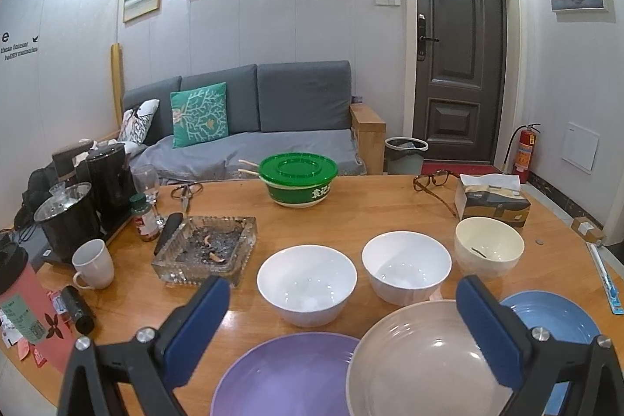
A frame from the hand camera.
Could you figure out which of the purple plate at <279, 401> and the green lidded bowl is farther away?
The green lidded bowl

Could you figure out which of the blue plate at <558, 322> and the wooden table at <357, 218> is farther away?
The wooden table

For my lab report, what is the width of the green lidded bowl? Answer in centimeters.
14.7 centimeters

Need depth of the beige plate at <427, 379> from the camera. Answer in centimeters.
21.7 centimeters

